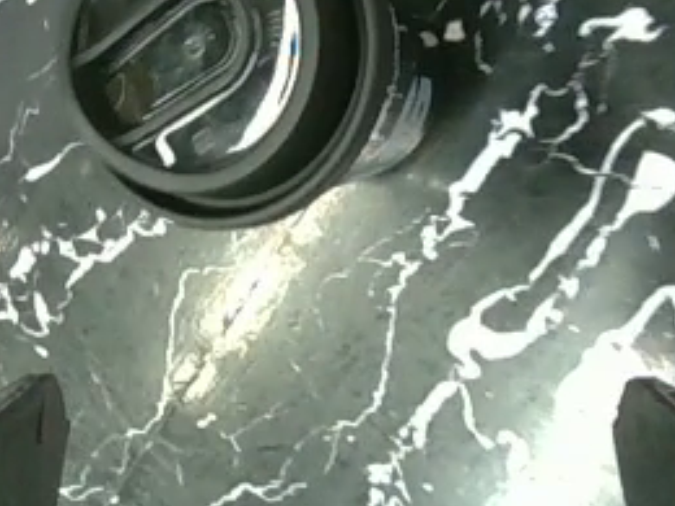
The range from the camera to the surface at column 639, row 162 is 312 mm.
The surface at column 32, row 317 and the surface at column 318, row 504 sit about 138 mm from each other.
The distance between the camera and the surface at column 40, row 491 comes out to 137 mm.
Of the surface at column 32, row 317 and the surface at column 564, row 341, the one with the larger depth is the surface at column 32, row 317.
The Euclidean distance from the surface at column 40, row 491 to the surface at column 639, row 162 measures 228 mm.
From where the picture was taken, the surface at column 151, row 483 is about 390 mm away.
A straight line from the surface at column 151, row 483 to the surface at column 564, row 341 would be 169 mm long.
